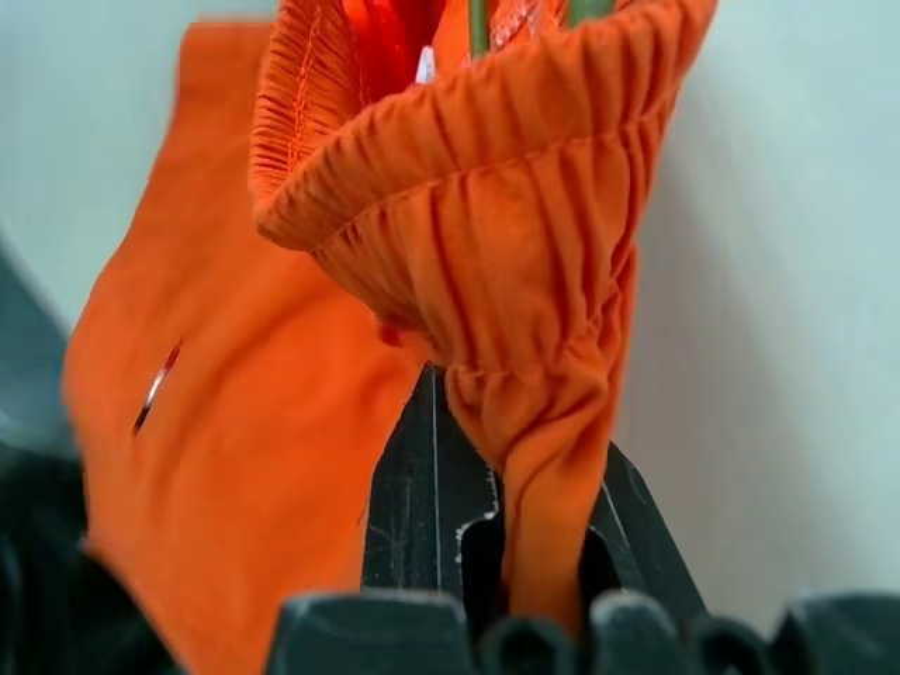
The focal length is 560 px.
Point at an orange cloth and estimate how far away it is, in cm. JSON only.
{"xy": [473, 203], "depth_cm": 5.6}
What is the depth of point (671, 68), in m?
0.058
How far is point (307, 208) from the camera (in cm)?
6.5
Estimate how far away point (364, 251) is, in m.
0.065
